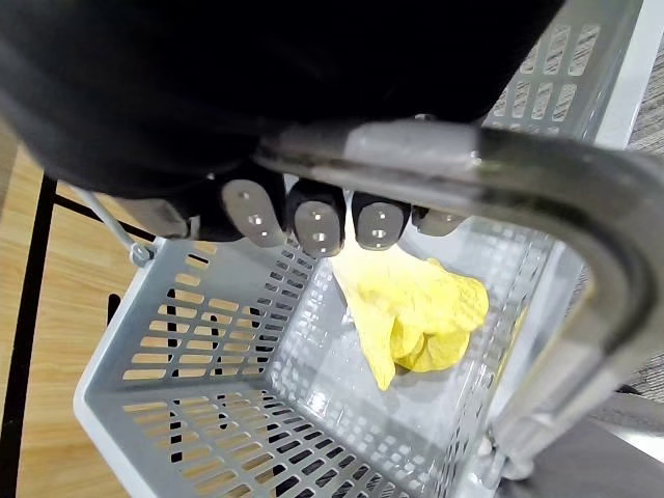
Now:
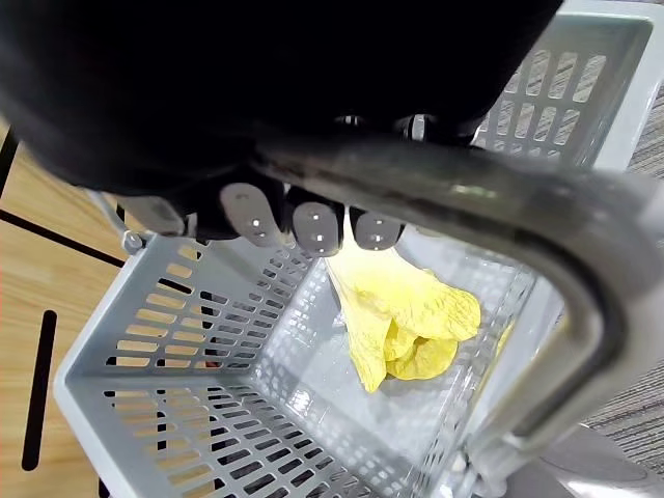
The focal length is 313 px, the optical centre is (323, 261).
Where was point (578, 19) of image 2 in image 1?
out of view
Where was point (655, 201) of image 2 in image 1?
out of view
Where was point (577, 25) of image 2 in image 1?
out of view
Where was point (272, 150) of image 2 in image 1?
on the gripper
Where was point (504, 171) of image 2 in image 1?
on the gripper
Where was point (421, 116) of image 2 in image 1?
on the gripper
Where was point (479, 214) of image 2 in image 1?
on the gripper
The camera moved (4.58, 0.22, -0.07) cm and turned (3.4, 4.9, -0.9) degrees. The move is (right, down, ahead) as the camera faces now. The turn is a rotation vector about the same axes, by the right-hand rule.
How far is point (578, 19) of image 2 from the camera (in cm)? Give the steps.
Same point in image 1: out of view, so can't triangulate
Estimated depth ≈ 15.1 cm
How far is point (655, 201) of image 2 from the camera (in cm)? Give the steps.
Same point in image 1: out of view, so can't triangulate
Estimated depth ≈ 4.2 cm
